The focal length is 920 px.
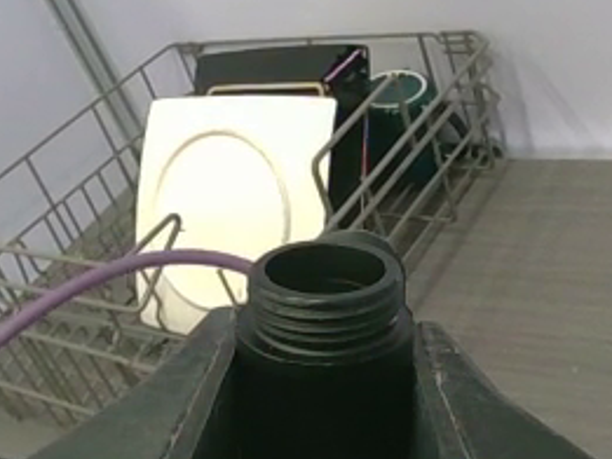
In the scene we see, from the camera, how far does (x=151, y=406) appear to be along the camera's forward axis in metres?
0.104

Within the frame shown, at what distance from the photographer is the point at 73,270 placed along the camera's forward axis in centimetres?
107.6

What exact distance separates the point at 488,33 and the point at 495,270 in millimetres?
247

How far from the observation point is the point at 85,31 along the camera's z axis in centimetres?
119.6

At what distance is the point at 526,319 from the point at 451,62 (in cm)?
31.1

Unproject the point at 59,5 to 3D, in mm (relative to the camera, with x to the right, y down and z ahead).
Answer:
(-309, -282, 1168)

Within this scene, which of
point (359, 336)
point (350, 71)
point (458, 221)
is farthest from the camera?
point (458, 221)

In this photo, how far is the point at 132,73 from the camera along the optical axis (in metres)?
1.152

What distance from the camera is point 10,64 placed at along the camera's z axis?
1.130 metres

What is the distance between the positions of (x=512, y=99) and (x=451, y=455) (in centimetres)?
88.5

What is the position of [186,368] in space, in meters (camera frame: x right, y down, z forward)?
(-0.015, 0.018, 0.118)

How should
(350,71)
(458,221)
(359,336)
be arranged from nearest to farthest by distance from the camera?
(359,336), (350,71), (458,221)

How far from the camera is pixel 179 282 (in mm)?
818

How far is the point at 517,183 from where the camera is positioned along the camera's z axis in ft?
2.945

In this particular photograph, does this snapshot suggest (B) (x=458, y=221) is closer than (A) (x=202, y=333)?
No

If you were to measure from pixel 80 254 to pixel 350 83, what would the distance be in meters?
0.461

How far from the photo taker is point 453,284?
815 mm

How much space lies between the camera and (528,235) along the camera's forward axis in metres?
0.830

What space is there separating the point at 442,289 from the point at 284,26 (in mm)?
386

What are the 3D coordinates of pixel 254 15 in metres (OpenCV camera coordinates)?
(-0.058, -0.243, 1.046)

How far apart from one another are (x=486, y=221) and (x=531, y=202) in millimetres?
46

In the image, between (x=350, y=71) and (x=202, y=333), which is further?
(x=350, y=71)
